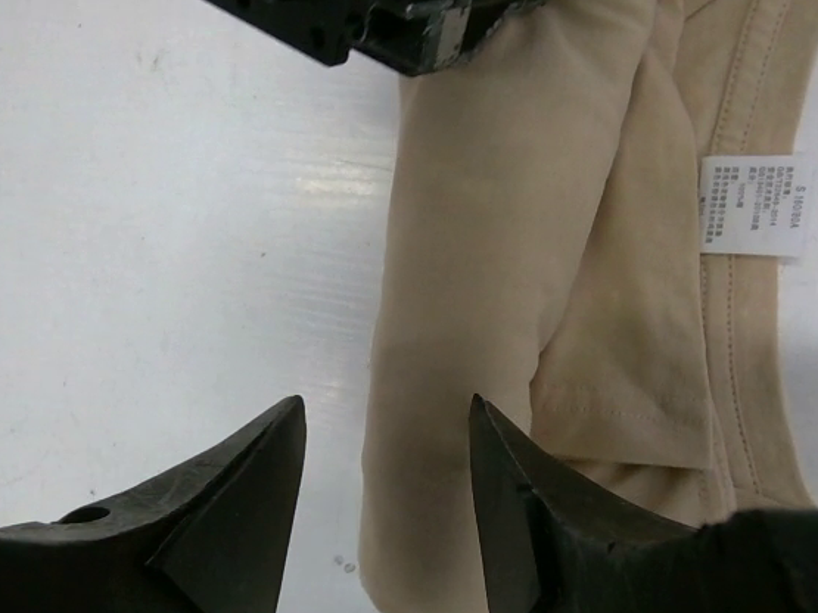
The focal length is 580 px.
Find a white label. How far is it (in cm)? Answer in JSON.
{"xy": [752, 207], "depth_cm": 18.8}
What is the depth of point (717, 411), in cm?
19.6
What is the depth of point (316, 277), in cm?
22.2
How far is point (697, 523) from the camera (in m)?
0.188
